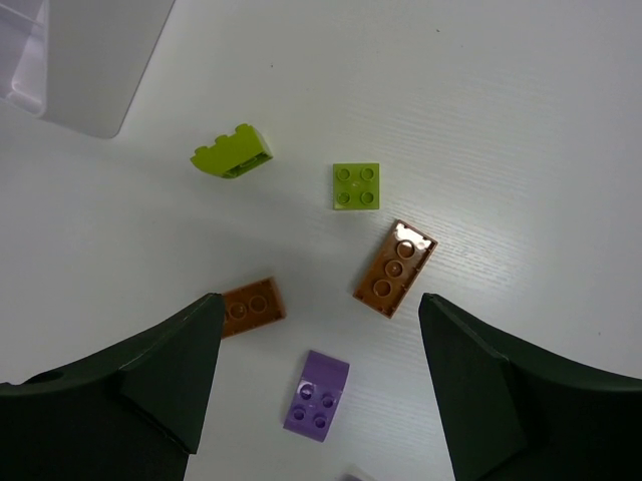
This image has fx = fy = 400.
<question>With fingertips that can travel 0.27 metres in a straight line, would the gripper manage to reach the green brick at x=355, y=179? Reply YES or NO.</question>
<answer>YES</answer>
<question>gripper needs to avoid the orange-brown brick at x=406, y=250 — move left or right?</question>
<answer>Left</answer>
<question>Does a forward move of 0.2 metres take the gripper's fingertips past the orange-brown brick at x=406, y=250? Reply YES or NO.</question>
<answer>YES</answer>
